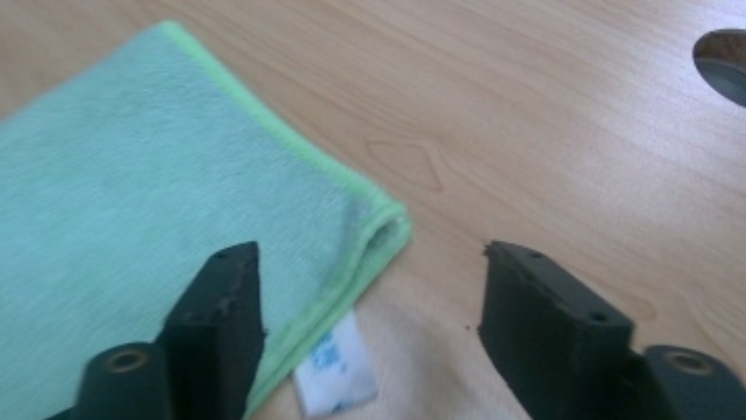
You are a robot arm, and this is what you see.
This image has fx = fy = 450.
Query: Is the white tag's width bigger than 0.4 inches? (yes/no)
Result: Yes.
